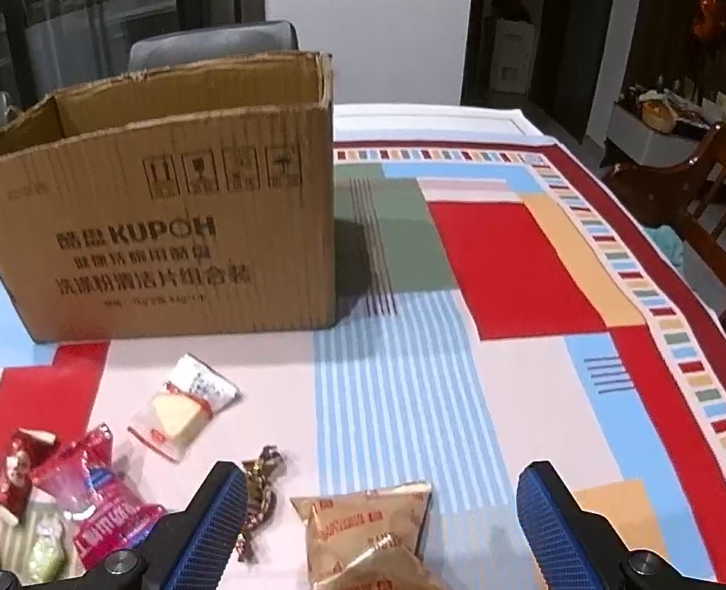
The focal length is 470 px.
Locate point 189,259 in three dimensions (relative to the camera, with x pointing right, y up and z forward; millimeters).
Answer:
(-98, 21, 253)

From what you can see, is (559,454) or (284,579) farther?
(559,454)

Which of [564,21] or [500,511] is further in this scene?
[564,21]

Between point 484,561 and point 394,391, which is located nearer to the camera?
point 484,561

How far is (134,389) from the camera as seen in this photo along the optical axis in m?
0.266

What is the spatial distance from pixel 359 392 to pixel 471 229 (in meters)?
0.200

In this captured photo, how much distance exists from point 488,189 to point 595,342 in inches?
8.71

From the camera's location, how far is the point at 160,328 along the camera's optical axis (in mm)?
290

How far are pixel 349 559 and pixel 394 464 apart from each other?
0.256ft

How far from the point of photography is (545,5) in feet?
8.916

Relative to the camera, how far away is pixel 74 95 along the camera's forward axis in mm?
305

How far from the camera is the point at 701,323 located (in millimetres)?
308

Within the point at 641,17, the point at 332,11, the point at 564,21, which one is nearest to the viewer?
the point at 332,11

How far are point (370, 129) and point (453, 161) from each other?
0.438ft

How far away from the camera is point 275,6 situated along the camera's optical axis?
3.746ft

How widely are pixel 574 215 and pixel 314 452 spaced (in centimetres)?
34.4

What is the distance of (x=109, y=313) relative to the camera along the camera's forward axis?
27.6 centimetres

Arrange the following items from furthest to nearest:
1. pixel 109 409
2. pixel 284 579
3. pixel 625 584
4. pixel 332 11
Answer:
pixel 332 11, pixel 109 409, pixel 284 579, pixel 625 584

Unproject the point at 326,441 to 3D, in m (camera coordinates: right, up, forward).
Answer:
(-0.020, -0.078, 0.241)

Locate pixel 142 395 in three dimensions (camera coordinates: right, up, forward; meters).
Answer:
(-0.137, -0.059, 0.263)

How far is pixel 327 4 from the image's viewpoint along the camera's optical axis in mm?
1153

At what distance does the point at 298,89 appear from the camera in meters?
0.329

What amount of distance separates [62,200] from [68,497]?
15.6cm
